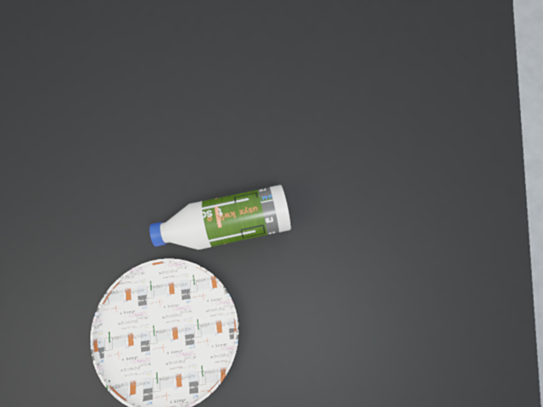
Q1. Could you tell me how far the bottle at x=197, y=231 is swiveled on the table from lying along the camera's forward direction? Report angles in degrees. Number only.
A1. 76

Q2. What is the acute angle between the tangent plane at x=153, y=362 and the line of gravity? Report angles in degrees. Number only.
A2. 90

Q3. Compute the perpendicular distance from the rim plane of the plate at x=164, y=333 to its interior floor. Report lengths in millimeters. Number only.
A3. 13

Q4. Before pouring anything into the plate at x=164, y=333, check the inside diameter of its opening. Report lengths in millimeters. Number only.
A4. 183

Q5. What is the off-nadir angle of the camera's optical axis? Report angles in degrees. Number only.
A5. 12

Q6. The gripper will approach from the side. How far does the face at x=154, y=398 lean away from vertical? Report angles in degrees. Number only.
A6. 70

